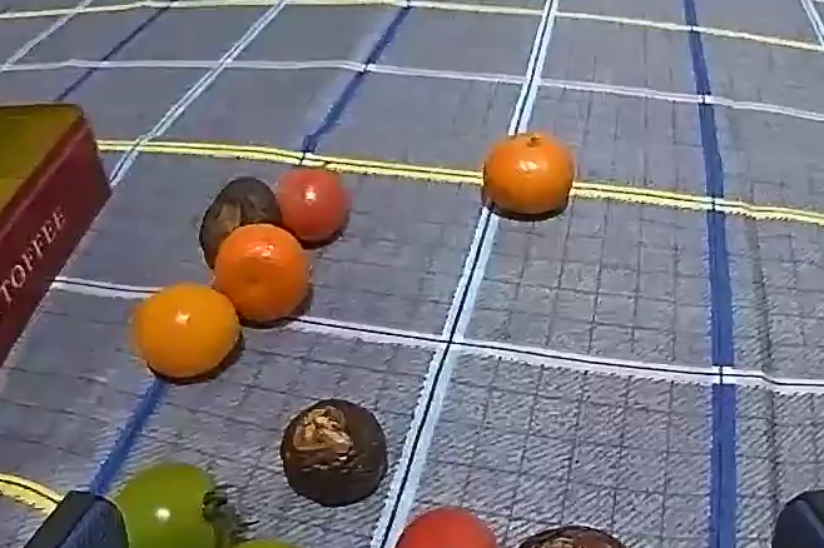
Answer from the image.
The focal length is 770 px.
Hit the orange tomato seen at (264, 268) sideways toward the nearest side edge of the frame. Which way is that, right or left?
left
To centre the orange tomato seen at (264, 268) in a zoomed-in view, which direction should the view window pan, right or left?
left
